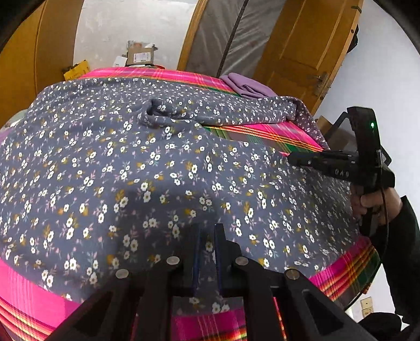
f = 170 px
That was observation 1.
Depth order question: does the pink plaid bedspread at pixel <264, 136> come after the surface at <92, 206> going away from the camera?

Yes

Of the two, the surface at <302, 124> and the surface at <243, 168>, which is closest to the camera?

surface at <243, 168>

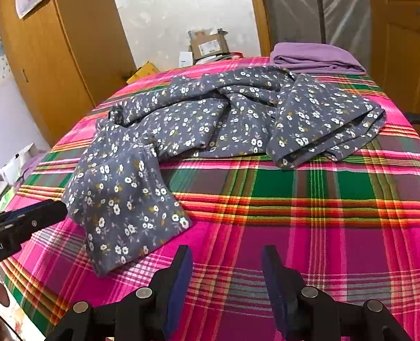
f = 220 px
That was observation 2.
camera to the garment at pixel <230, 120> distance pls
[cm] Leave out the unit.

30.2

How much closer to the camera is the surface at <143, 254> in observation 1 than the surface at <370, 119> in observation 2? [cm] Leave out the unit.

10.9

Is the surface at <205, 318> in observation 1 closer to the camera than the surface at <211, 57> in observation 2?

Yes

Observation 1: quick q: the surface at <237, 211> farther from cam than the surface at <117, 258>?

Yes

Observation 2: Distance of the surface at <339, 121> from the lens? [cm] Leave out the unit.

20.2

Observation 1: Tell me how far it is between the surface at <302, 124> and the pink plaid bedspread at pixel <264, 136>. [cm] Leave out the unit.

23.2

